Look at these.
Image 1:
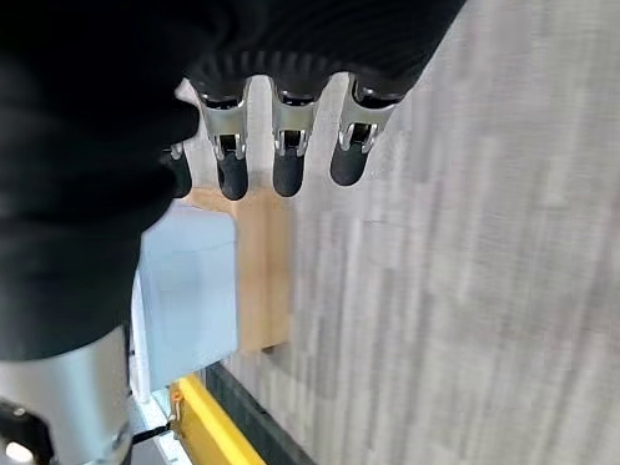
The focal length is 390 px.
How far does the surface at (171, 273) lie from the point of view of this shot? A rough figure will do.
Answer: 813 millimeters, roughly.
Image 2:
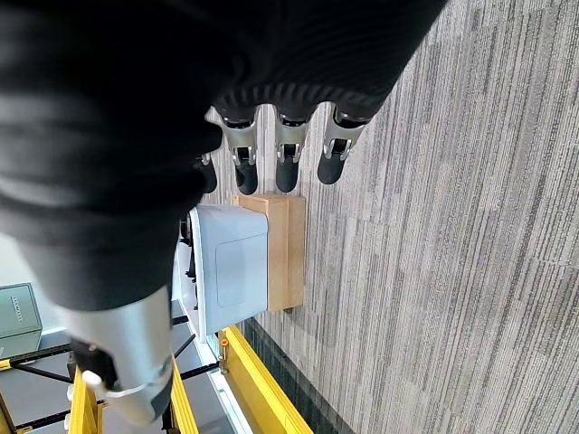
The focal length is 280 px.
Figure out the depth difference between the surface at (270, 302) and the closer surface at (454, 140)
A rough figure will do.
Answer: Something like 478 millimeters.
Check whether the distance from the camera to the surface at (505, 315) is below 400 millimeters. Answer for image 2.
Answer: No
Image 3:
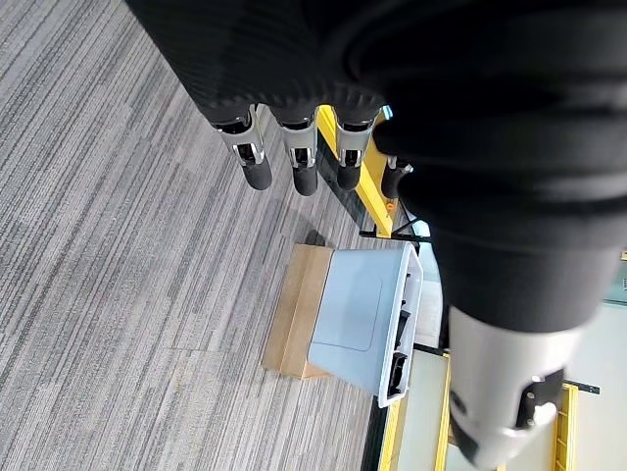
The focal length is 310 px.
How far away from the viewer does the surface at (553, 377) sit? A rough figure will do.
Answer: Maybe 64 millimeters.
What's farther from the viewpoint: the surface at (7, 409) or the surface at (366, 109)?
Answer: The surface at (7, 409) sits farther back.
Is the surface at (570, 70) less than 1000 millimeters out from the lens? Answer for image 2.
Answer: Yes
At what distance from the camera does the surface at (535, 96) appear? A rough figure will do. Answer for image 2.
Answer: About 453 millimeters.
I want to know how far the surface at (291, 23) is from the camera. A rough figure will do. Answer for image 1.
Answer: Approximately 69 millimeters.
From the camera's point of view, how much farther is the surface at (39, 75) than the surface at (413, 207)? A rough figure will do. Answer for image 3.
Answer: 397 millimeters farther.
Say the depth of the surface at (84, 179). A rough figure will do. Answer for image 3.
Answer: That's 527 millimeters.
